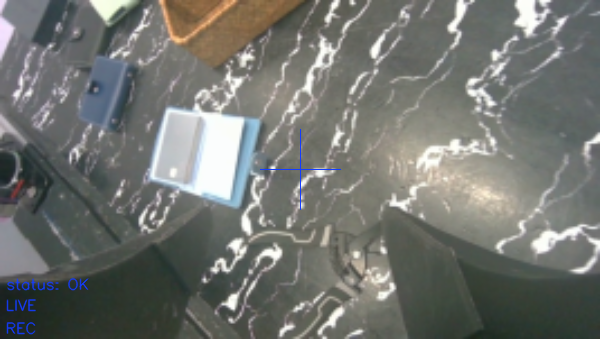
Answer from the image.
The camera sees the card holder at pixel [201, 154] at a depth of 37 centimeters.
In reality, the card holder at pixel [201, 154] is 10 centimeters wide.
